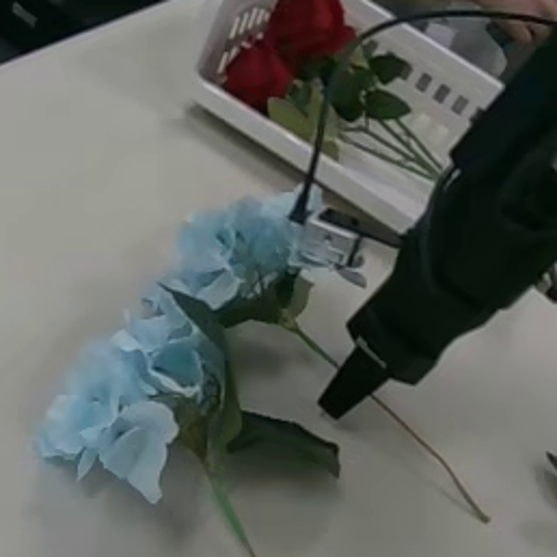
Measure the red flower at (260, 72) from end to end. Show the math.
Real size: about 6.2 cm
Opposite edges: (232, 94), (280, 58)
Apparent size = sqrt((280 - 232)^2 + (94 - 58)^2) = 60 px
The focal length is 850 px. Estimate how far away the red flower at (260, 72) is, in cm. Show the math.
Depth = focal length * real size / apparent size = 850 * 6.2 / 60 = 87.8 cm
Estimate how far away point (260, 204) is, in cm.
63.5
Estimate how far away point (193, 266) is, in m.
0.60
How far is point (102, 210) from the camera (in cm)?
69.9
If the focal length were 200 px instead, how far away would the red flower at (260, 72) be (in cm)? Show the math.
Depth = focal length * real size / apparent size = 200 * 6.2 / 60 = 20.7 cm
